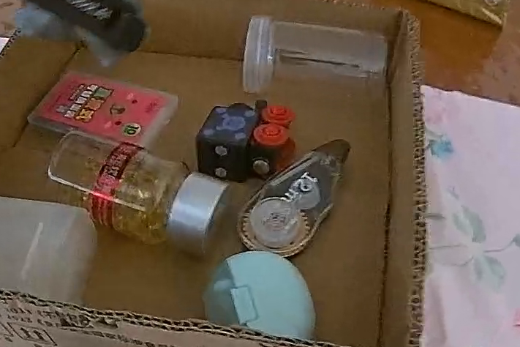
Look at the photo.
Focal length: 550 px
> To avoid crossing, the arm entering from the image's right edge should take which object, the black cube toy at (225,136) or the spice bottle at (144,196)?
the black cube toy
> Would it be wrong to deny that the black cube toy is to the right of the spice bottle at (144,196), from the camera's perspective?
yes
